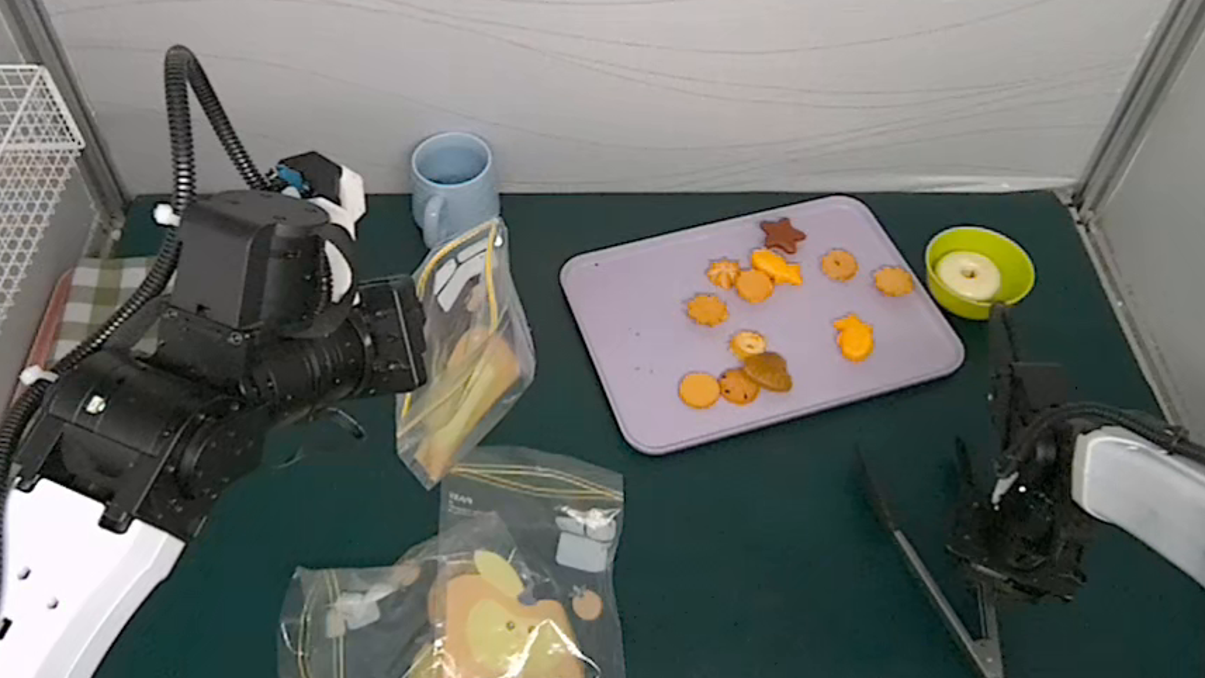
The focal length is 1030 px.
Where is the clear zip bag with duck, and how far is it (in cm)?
(466, 618), 86.1 cm
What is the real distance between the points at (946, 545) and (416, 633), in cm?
44.2
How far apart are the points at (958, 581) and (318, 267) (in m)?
0.645
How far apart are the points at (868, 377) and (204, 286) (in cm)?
76.5
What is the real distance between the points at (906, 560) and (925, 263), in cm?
34.1
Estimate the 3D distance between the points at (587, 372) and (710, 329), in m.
0.143
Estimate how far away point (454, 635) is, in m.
0.855
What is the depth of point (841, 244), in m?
1.199
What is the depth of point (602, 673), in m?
0.846
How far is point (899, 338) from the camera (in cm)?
110.7
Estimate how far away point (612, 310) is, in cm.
112.3
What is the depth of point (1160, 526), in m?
0.602
